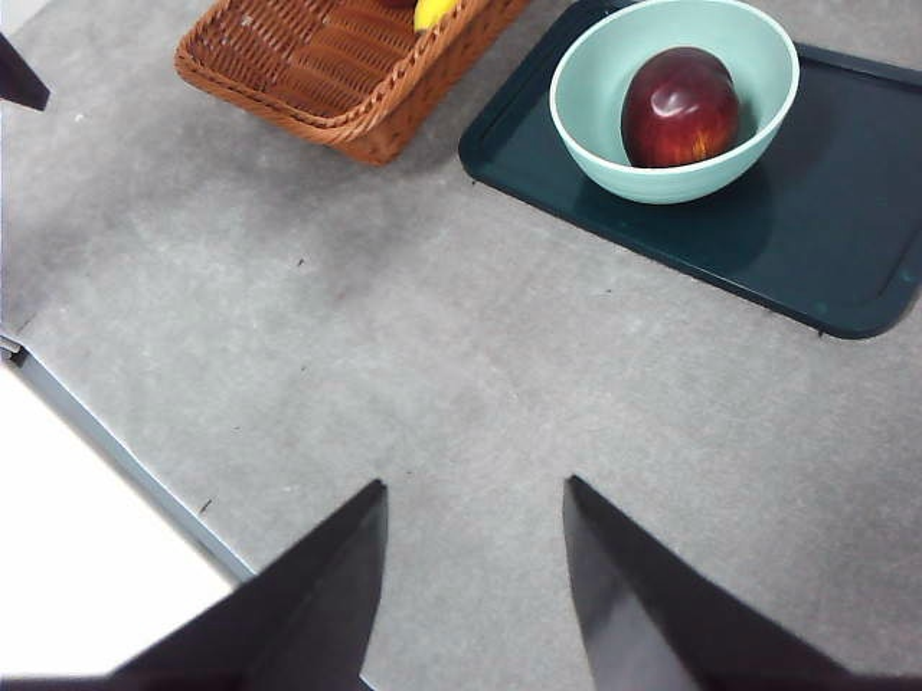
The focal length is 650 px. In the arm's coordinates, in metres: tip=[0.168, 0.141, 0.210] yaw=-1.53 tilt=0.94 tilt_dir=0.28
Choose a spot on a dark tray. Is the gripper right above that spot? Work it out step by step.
Dark tray: at (850, 215)
Spot straight below the gripper: (605, 626)
Gap right in the picture ≈ 0.142 m
Gap up in the picture ≈ 0.187 m
Picture right, in the arm's axes = (cos(yaw), sin(yaw)) = (cos(-1.53), sin(-1.53)) = (0.041, -0.999)
Picture up, in the arm's axes = (-sin(yaw), cos(yaw)) = (0.999, 0.041)
Move = gap right * picture right + gap up * picture up = 0.142 * (0.041, -0.999) + 0.187 * (0.999, 0.041) = (0.193, -0.134) m
Target = tip + move = (0.168, 0.141) + (0.193, -0.134) = (0.361, 0.007) m
Length of the move = sqrt(0.193^2 + (-0.134)^2) = 0.235 m
Lined up (within 0.02 m)? 0.235 >= 0.02, so no
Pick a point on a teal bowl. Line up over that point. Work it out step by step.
Teal bowl: at (598, 89)
Spot straight below the gripper: (605, 626)
Gap right in the picture ≈ 0.028 m
Gap up in the picture ≈ 0.275 m
Picture right, in the arm's axes = (cos(yaw), sin(yaw)) = (cos(-1.53), sin(-1.53)) = (0.041, -0.999)
Picture up, in the arm's axes = (-sin(yaw), cos(yaw)) = (0.999, 0.041)
Move = gap right * picture right + gap up * picture up = 0.028 * (0.041, -0.999) + 0.275 * (0.999, 0.041) = (0.276, -0.017) m
Target = tip + move = (0.168, 0.141) + (0.276, -0.017) = (0.444, 0.124) m
Length of the move = sqrt(0.276^2 + (-0.017)^2) = 0.277 m
Already lined up (within 0.02 m)? 0.277 >= 0.02, so no
